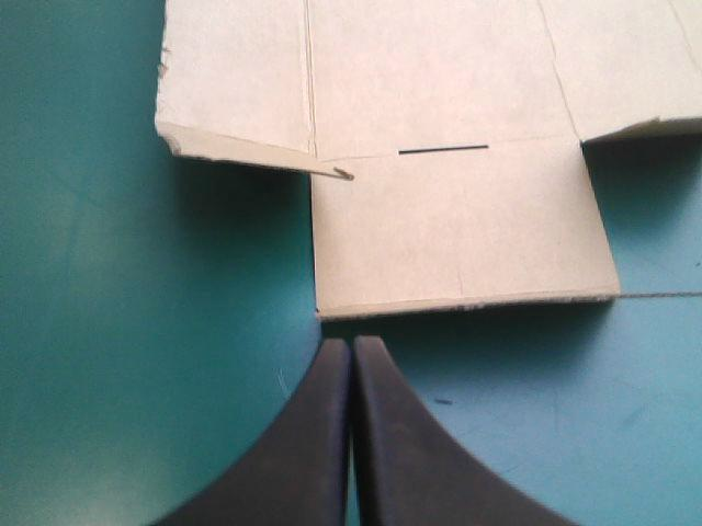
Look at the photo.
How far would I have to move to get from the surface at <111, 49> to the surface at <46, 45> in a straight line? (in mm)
47
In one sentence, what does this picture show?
A piece of pale brown cardboard with fold lines and flaps lies on a green-blue surface, with dark gripper fingers at the bottom of the view.
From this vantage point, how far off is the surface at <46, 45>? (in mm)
394
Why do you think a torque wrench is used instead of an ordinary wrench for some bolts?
It lets the user tighten a bolt to a set torque, so it is neither too loose nor too tight.
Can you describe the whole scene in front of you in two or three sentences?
A light brown sheet of cardboard, creased and partly folded into flaps, fills much of the upper part of the view and has a short dark slot or line near a crease. It rests on a smooth green to blue surface with a few small marks. My two dark gripper fingers come in from the bottom edge and nearly meet in front of the cardboard.
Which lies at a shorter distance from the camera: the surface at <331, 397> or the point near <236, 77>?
surface at <331, 397>
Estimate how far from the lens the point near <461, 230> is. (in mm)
340
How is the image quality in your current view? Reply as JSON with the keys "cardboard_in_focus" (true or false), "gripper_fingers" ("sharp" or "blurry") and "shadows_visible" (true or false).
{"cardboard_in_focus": true, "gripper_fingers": "blurry", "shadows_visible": true}
